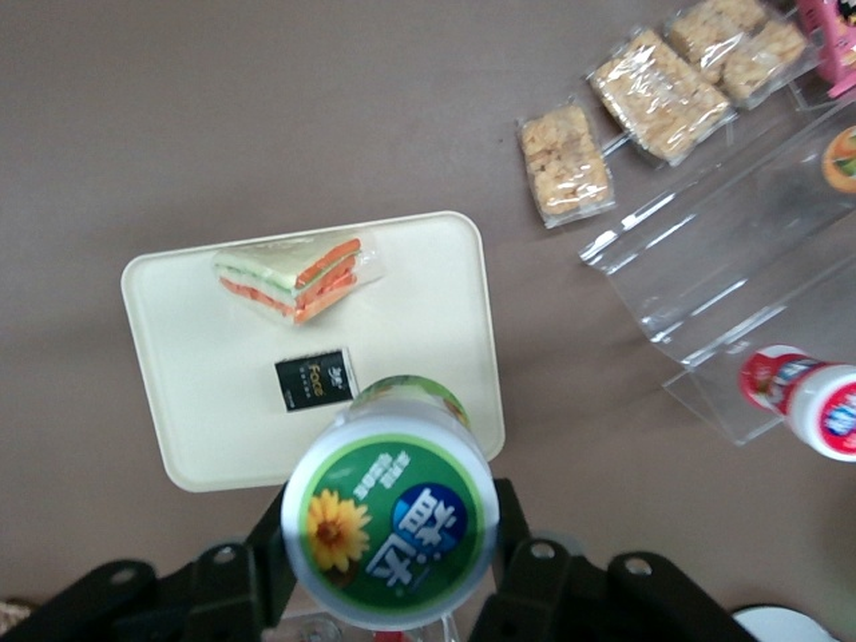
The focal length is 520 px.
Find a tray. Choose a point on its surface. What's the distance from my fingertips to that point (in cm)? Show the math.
Where the fingertips would meet: at (401, 499), depth ~ 15.5 cm
Tray: at (209, 353), depth ~ 55.7 cm
Forward = object depth - fingertip depth = 55.7 - 15.5 = 40.2 cm
Right of the fingertips ~ -23.4 cm
Down from the fingertips ~ -1.9 cm
Total distance = sqrt(forward**2 + right**2 + down**2) = sqrt(40.2**2 + (-23.4)**2 + (-1.9)**2) = 46.6 cm
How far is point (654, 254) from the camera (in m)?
0.510
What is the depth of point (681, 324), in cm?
52.0
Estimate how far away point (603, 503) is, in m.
0.560
